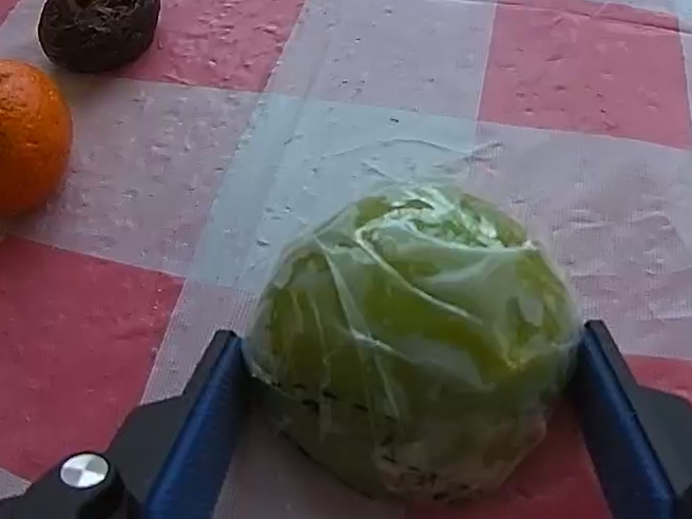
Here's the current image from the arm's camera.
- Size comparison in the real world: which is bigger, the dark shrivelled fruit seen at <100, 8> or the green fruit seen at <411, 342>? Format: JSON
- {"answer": "green fruit"}
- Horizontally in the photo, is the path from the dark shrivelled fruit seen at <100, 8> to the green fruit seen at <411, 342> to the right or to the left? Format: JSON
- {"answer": "right"}
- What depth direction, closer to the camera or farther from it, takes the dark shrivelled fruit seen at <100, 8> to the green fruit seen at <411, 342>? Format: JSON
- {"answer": "closer"}
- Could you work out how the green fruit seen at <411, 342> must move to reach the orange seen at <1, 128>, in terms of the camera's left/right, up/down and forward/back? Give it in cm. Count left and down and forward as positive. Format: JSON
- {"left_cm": 9.5, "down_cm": -3.6, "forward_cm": 3.3}
